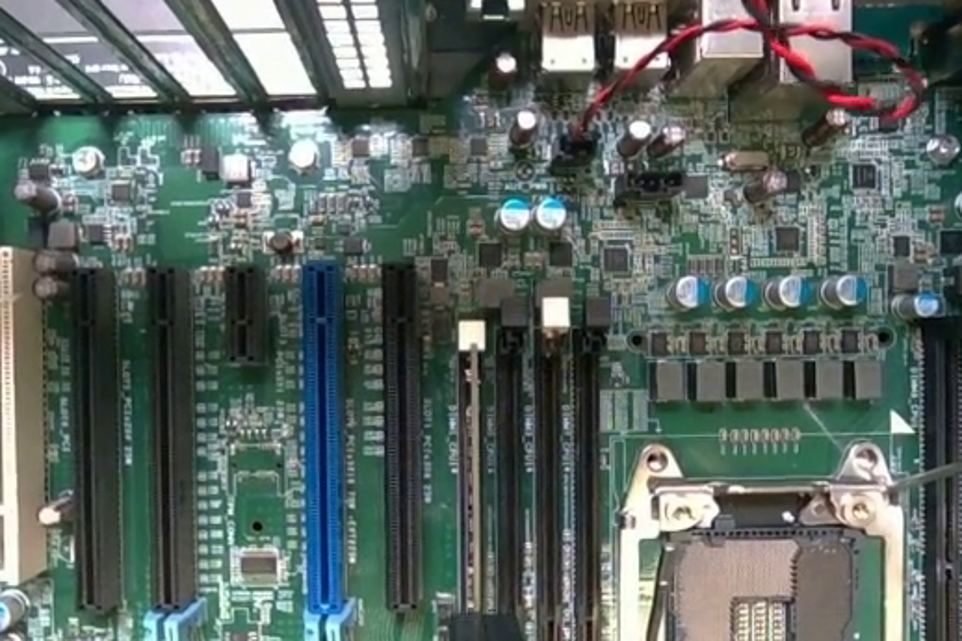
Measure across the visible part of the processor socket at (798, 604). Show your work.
True size ≈ 7.8 cm
Edges: (616, 602), (904, 606)
Apparent size = √((904 − 616)² + (606 − 602)²) = 288 px
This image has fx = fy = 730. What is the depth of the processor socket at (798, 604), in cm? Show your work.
Distance from the camera = focal length × true size ÷ apparent size = 730 × 7.8 ÷ 288 = 19.8 cm
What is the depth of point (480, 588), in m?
0.195
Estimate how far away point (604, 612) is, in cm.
19.6
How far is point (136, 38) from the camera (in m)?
0.156
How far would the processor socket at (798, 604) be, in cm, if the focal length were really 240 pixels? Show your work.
Distance from the camera = focal length × true size ÷ apparent size = 240 × 7.8 ÷ 288 = 6.5 cm
